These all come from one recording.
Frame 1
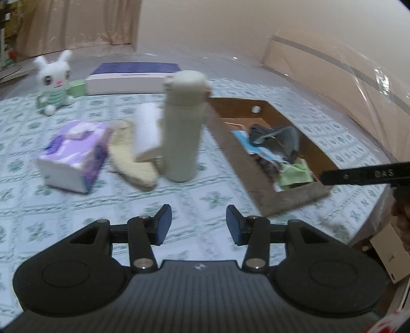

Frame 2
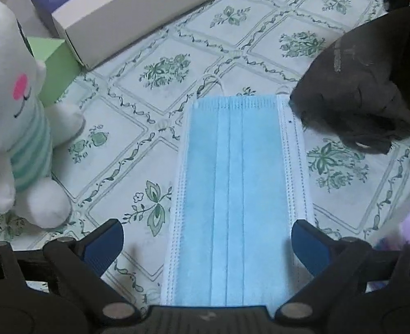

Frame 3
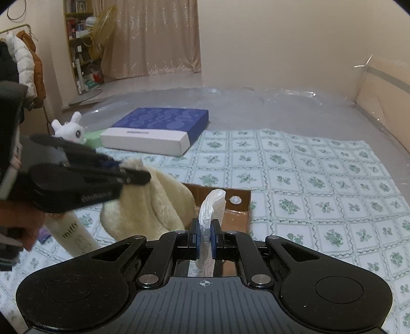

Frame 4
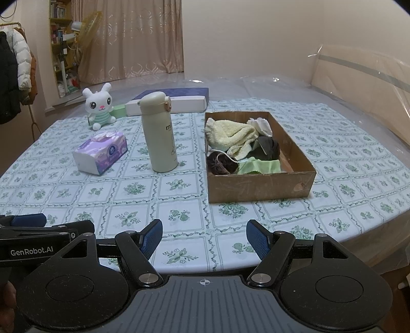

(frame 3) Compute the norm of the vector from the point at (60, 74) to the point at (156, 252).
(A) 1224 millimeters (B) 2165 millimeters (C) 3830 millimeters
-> B
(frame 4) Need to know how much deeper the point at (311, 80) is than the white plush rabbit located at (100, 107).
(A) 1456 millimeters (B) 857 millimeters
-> B
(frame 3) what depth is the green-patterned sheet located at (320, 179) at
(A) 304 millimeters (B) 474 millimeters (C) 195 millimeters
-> B
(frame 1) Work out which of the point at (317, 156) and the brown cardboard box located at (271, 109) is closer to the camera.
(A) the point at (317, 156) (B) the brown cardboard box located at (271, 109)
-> A
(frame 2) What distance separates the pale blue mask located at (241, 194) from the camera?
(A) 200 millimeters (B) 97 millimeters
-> A
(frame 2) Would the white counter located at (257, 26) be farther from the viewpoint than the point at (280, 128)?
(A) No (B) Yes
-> B
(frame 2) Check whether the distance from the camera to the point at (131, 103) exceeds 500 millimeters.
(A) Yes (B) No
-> B
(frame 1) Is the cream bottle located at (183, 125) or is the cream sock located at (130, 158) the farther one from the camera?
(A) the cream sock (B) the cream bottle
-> A
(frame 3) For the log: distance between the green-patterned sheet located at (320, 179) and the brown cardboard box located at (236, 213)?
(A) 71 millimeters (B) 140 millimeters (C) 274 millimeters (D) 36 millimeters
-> C
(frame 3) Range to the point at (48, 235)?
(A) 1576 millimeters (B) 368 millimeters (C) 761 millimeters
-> B
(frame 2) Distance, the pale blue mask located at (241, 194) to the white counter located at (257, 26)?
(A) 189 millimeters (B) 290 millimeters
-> A
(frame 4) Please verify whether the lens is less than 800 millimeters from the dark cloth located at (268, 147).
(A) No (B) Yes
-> B
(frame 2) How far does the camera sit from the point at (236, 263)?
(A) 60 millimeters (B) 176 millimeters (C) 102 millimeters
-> B
